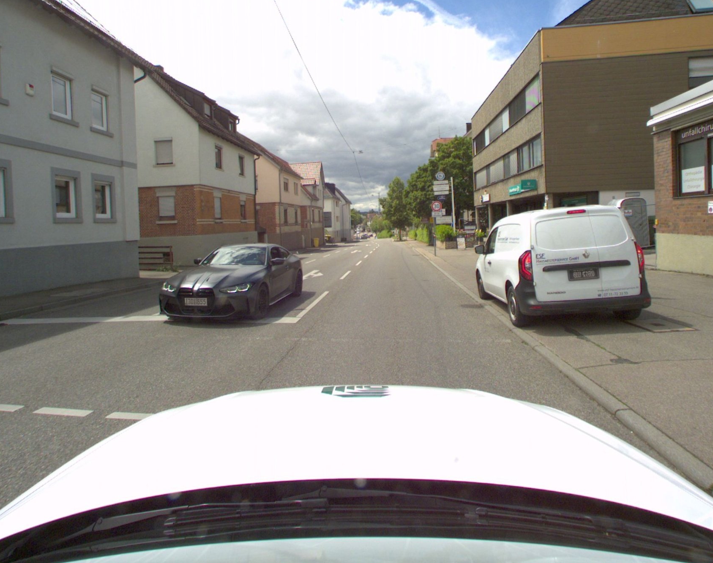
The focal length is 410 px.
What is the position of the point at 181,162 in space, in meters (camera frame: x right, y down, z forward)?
(-9.30, -6.24, 20.99)

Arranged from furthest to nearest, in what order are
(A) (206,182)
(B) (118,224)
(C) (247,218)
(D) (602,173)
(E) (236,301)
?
1. (C) (247,218)
2. (A) (206,182)
3. (D) (602,173)
4. (B) (118,224)
5. (E) (236,301)

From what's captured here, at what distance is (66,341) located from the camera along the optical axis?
648cm

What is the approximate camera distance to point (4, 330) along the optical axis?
7.64 m

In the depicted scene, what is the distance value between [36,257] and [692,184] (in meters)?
17.8

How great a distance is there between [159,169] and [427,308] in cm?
1820

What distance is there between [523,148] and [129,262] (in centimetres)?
2119

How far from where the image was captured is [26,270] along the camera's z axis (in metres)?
11.2

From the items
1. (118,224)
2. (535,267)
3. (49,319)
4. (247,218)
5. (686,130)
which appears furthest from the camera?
(247,218)

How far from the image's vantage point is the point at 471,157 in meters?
39.6

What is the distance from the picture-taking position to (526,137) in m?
21.8

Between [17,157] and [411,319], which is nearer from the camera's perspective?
[411,319]

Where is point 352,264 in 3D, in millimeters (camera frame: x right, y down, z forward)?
(-249, -922, 20787)

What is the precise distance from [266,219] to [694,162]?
102ft

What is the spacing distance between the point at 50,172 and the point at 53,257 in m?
2.51

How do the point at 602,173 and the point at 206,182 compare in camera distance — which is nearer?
the point at 602,173

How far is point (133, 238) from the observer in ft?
51.4

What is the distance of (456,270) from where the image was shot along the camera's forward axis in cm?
1575

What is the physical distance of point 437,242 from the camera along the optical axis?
36.8 metres

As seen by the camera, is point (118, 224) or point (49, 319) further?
point (118, 224)

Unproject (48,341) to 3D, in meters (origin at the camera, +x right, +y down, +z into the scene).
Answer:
(-4.92, 0.93, 6.60)

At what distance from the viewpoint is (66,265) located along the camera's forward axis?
1251cm

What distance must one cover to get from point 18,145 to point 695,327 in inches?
599
